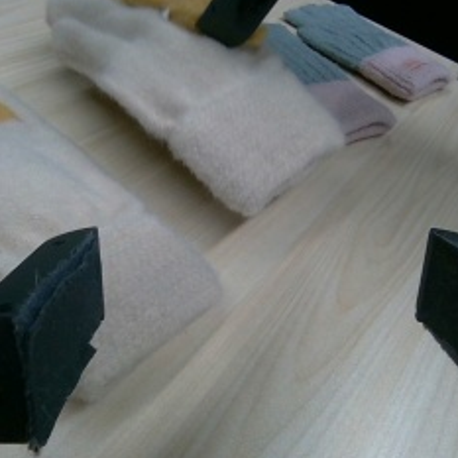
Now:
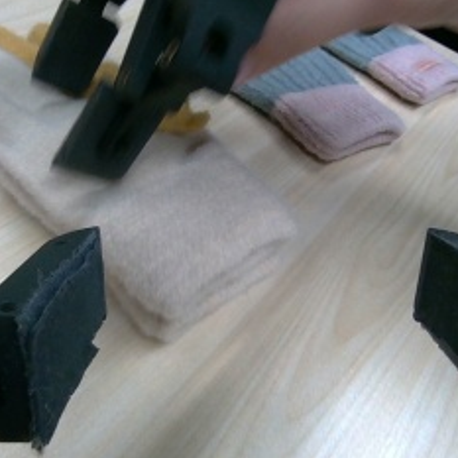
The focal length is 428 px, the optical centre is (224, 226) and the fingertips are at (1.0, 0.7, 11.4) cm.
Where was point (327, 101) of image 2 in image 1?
[321, 96]
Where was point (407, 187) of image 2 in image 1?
[400, 175]
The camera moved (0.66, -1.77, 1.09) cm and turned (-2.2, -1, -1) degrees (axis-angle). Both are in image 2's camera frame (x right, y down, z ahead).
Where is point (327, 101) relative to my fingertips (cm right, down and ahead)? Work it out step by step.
In image 1: (321, 96)
Lens distortion: small
With the camera's turn undone = (321, 96) rotated by (2.2, 1, 1) degrees = (333, 79)
Parallax in y = 79 - 101 = -22 px
Pixels from centre = 79 - 226 = -147 px
Depth = (focal length * move down - pixels from centre * move ahead) / parallax = (428 * (-1.77) - (-147) * 1.09) / (-22) = (-757.56 - (-160.23)) / (-22) = -597.33 / (-22) = 27.2 cm
Right of the camera = (x - centre x) * depth / focal length = (327 - 224) * 27.2 / 428 = 6.5 cm
Down from the camera = (y - centre y) * depth / focal length = (101 - 226) * 27.2 / 428 = -7.9 cm
Offset = (right, down, depth) - fingertips = (6.5, -7.9, 27.2) - (1.0, 0.7, 11.4) = (5.5, -8.6, 15.8) cm
If I closed now, would that point be between the fingertips? no
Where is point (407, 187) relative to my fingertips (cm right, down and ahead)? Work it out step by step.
In image 1: (400, 175)
Lens distortion: small
With the camera's turn undone = (400, 175) rotated by (2.2, 1, 1) degrees = (411, 161)
Parallax in y = 161 - 187 = -26 px
Pixels from centre = 161 - 226 = -65 px
Depth = (focal length * move down - pixels from centre * move ahead) / parallax = (428 * (-1.77) - (-65) * 1.09) / (-26) = (-757.56 - (-70.85)) / (-26) = -686.71 / (-26) = 26.4 cm
Right of the camera = (x - centre x) * depth / focal length = (407 - 224) * 26.4 / 428 = 11.3 cm
Down from the camera = (y - centre y) * depth / focal length = (187 - 226) * 26.4 / 428 = -2.4 cm
Offset = (right, down, depth) - fingertips = (11.3, -2.4, 26.4) - (1.0, 0.7, 11.4) = (10.3, -3.1, 15.0) cm
If I closed now, would that point be between the fingertips? no
